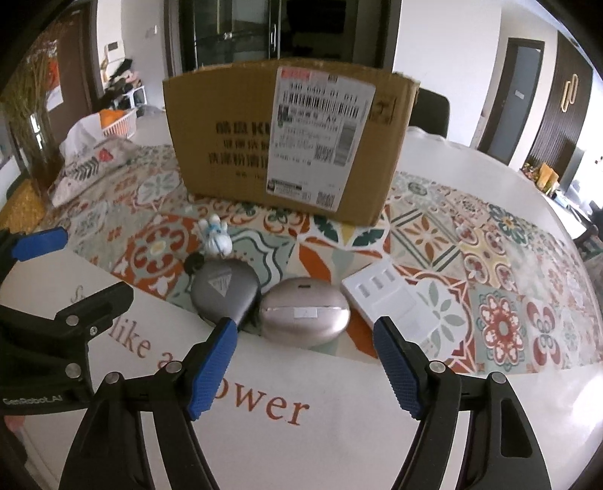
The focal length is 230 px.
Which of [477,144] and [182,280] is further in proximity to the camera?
[477,144]

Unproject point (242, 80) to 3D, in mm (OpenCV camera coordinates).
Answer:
(-51, -145, 143)

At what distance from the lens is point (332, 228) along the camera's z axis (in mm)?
238

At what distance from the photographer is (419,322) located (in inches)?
6.14

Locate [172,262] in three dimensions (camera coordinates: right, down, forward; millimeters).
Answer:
(-130, 3, 202)

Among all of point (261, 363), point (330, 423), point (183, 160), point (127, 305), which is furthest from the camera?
point (183, 160)

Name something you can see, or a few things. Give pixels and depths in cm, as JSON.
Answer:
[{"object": "silver oval case", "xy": [305, 313], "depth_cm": 14.6}, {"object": "grey teardrop case", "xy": [225, 294], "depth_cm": 15.4}]

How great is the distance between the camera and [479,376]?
0.139 m

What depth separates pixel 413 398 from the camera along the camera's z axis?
0.209 feet

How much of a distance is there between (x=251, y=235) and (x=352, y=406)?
0.587ft

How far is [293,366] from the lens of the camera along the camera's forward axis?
152mm

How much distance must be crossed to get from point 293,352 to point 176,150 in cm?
24.0

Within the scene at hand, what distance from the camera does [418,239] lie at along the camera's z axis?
0.771 ft

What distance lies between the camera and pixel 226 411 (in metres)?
0.127

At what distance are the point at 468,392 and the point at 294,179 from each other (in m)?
0.209

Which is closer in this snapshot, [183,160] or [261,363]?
[261,363]

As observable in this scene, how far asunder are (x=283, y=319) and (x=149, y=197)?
274mm

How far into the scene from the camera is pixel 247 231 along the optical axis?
23.1 cm
